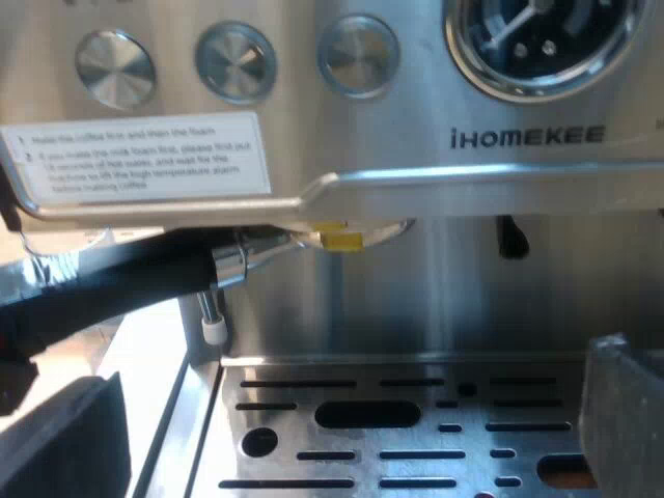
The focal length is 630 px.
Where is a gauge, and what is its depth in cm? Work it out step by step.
Location: (526, 51)
Edge pixels: (450, 50), (623, 50)
Apparent size = 623 − 450 = 173 px
Actual size ≈ 4.3 cm
Depth = focal length × actual size / apparent size = 630 × 4.3 / 173 = 15.7 cm
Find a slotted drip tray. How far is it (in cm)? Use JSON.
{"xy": [450, 430], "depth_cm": 32.4}
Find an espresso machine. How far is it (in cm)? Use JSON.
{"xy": [405, 196], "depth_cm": 18.4}
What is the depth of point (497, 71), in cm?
16.2
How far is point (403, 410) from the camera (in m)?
0.338
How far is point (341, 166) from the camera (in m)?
0.180
